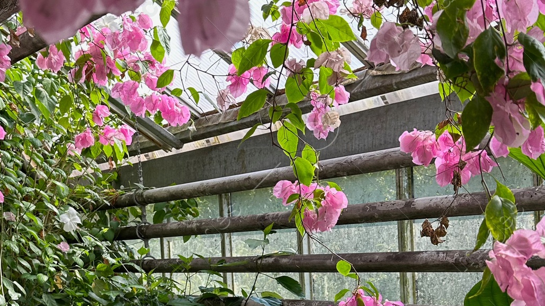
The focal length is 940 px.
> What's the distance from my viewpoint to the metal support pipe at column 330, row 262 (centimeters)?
Maybe 412.9 cm.
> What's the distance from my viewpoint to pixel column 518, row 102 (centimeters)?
Maybe 106.5 cm.
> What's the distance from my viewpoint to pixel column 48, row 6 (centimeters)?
Maybe 64.7 cm.
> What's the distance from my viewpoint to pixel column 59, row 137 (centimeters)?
Maybe 519.9 cm.
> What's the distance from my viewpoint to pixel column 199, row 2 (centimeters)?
Maybe 73.0 cm.
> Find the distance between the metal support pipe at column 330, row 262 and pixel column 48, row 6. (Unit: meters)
3.570 m
